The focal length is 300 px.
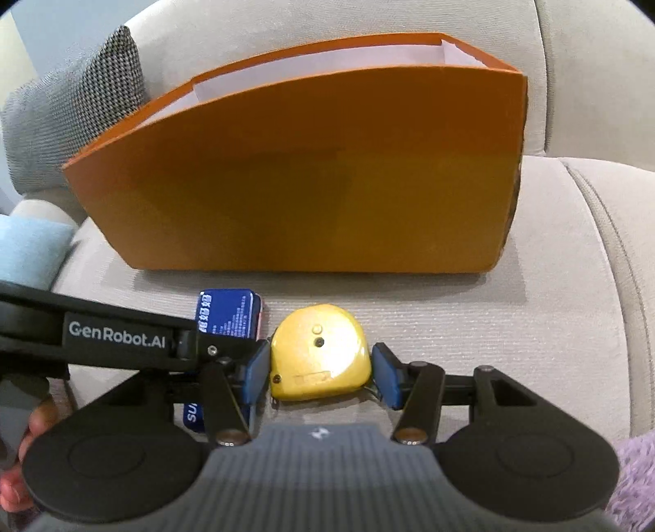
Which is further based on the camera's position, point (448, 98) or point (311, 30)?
point (311, 30)

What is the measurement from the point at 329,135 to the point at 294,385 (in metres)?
0.112

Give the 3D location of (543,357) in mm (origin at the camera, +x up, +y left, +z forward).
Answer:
(-42, -125, 124)

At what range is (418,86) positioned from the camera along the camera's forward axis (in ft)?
0.292

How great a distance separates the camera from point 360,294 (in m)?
0.179

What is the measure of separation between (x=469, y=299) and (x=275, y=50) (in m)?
0.318

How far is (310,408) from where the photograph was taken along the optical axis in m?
0.148

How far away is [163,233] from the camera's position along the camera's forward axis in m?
0.183

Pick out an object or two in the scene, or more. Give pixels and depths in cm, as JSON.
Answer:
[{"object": "orange box", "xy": [306, 183], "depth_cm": 13.7}, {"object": "sofa", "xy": [470, 327], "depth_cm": 14.8}, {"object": "yellow tape measure", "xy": [319, 355], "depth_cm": 13.4}]

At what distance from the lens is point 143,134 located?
0.121 meters

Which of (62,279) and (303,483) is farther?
(62,279)

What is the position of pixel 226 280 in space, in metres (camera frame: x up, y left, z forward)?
(0.000, 0.068, 0.215)

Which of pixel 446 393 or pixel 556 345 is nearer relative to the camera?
pixel 446 393

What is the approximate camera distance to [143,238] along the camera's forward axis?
0.190 meters

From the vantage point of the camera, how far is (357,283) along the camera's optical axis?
0.184m

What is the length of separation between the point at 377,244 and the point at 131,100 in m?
0.353

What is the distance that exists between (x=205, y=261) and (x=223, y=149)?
0.312ft

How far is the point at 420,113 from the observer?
3.87 inches
